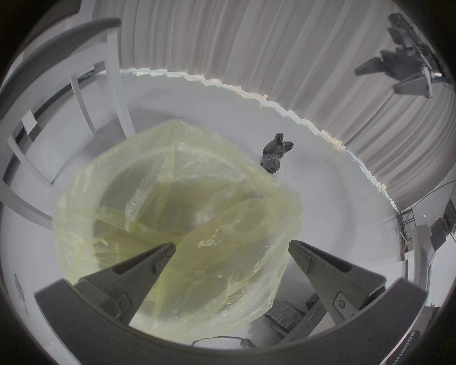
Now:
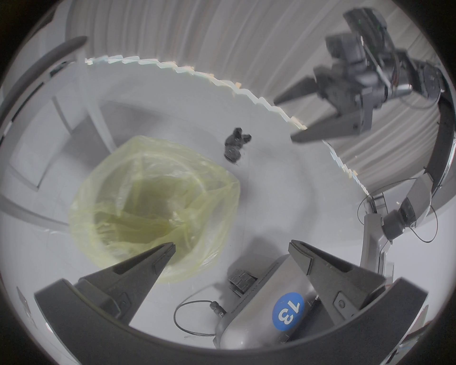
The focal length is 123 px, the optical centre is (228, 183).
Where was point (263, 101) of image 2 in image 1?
[291, 114]
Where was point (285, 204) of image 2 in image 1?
[325, 223]
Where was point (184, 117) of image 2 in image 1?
[215, 125]
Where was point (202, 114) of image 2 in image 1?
[234, 124]
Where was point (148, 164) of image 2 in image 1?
[183, 161]
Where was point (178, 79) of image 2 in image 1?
[206, 91]
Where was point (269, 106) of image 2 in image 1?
[298, 119]
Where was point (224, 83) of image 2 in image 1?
[252, 95]
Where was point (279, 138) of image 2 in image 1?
[312, 151]
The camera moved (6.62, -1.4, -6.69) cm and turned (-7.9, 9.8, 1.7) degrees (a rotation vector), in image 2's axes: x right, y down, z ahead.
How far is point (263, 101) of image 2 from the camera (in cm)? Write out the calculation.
In image 1: (291, 114)
Lens distortion: too large to triangulate
Estimated depth ≈ 105.0 cm
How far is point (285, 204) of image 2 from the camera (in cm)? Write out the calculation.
In image 1: (325, 223)
Lens distortion: too large to triangulate
Estimated depth ≈ 64.5 cm
